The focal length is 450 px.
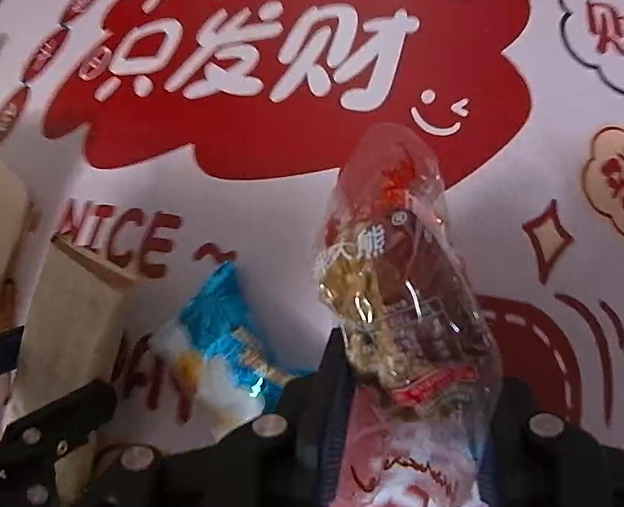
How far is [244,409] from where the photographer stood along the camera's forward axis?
141mm

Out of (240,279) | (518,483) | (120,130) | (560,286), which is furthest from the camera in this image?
(120,130)

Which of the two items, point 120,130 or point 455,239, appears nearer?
point 455,239

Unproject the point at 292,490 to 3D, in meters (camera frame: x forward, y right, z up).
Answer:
(0.078, -0.006, -0.046)

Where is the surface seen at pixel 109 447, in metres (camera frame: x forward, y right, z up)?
(0.176, -0.097, -0.088)

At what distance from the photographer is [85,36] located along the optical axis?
0.304 metres

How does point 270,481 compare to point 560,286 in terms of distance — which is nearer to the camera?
point 270,481

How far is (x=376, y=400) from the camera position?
110 mm

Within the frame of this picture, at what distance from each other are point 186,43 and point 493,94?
19.1 cm

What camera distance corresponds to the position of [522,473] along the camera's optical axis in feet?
0.224

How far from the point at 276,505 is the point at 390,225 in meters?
0.068

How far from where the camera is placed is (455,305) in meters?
0.101

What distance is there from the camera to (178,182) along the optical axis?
213 mm

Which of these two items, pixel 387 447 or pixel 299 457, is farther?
pixel 387 447

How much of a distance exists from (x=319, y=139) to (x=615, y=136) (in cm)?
13.6

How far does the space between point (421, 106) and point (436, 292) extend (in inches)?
4.66

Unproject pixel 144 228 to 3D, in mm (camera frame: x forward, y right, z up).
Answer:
(209, -83, 11)

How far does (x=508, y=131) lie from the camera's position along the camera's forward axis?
0.173 meters

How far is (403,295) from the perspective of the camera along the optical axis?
0.101m

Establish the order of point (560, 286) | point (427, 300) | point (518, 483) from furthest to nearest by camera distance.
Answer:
point (560, 286), point (427, 300), point (518, 483)

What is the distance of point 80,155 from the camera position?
24.5cm

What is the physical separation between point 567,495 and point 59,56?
16.35 inches

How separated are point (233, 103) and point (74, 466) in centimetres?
19.4
